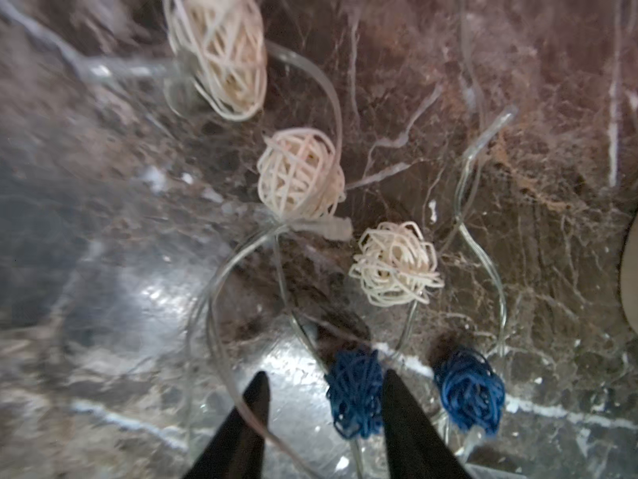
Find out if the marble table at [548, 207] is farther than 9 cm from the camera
Yes
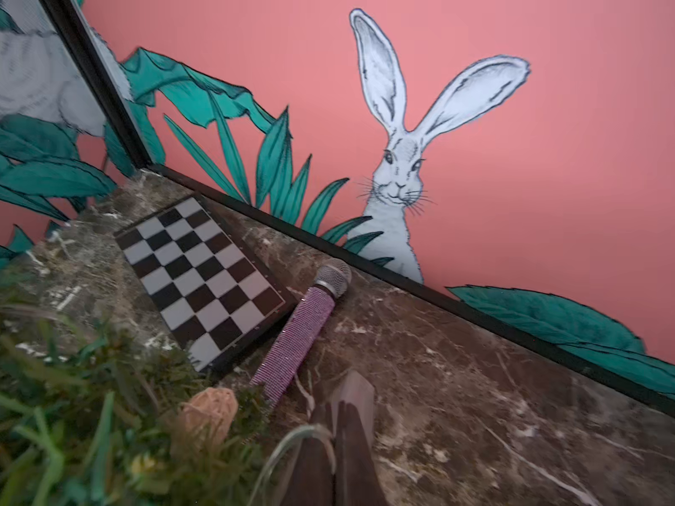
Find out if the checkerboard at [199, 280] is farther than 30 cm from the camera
Yes
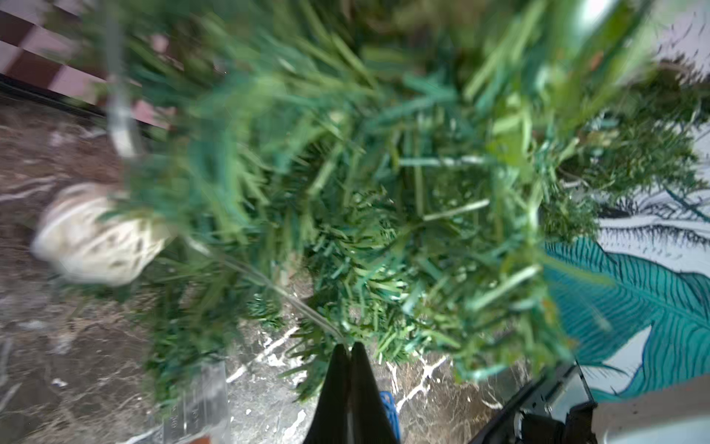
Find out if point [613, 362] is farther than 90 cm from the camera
No
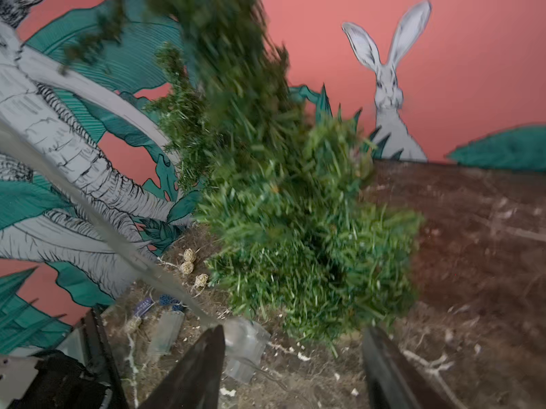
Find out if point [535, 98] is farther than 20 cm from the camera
Yes
